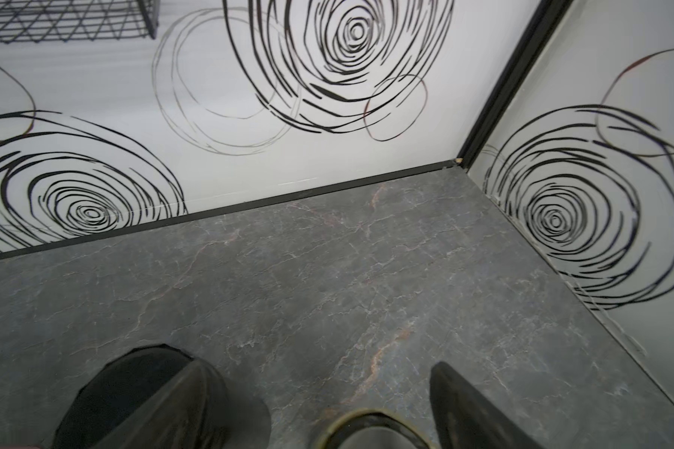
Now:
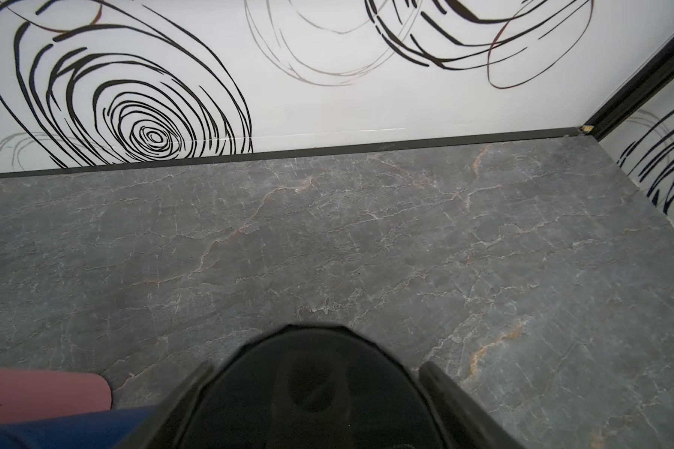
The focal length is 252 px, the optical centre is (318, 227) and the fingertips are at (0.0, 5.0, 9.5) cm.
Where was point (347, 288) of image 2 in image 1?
[270, 321]
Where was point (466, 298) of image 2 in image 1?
[367, 311]
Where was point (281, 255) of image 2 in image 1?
[212, 303]
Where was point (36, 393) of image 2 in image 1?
out of view
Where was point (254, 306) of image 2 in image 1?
[187, 352]
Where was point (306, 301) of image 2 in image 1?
[235, 339]
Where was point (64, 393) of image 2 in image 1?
out of view
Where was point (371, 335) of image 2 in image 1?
[290, 357]
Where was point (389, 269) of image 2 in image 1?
[306, 298]
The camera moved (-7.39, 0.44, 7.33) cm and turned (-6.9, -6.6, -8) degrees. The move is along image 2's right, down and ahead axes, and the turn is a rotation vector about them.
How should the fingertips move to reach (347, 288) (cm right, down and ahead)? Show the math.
In image 1: (270, 321)
Lens distortion: small
Without the rotation = (270, 321) rotated by (6.9, 6.6, 8) degrees = (291, 281)
Shift in x = 291 - 347 = -56 px
Pixels from centre = 291 - 318 = -27 px
Depth = (focal length × move right - pixels from centre × move ahead) / shift = (252 × (-7.39) - (-27) × 7.33) / (-56) = (-1862.28 - (-197.91)) / (-56) = -1664.37 / (-56) = 29.7 cm
Right of the camera ≈ 3.4 cm
Down from the camera ≈ 6.7 cm
Offset = (right, down, depth) - fingertips = (3.4, 6.7, 29.7) - (0.0, 5.0, 9.5) = (3.4, 1.7, 20.2) cm
Would the fingertips close on that exact spot? no
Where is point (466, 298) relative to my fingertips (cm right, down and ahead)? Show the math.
In image 1: (367, 311)
Lens distortion: small
Without the rotation = (367, 311) rotated by (6.9, 6.6, 8) degrees = (386, 288)
Shift in x = 386 - 466 = -80 px
Pixels from centre = 386 - 318 = 68 px
Depth = (focal length × move right - pixels from centre × move ahead) / shift = (252 × (-7.39) - 68 × 7.33) / (-80) = (-1862.28 - 498.44) / (-80) = -2360.72 / (-80) = 29.5 cm
Right of the camera ≈ 17.4 cm
Down from the camera ≈ 7.8 cm
Offset = (right, down, depth) - fingertips = (17.4, 7.8, 29.5) - (0.0, 5.0, 9.5) = (17.4, 2.8, 20.0) cm
Would the fingertips close on that exact spot? no
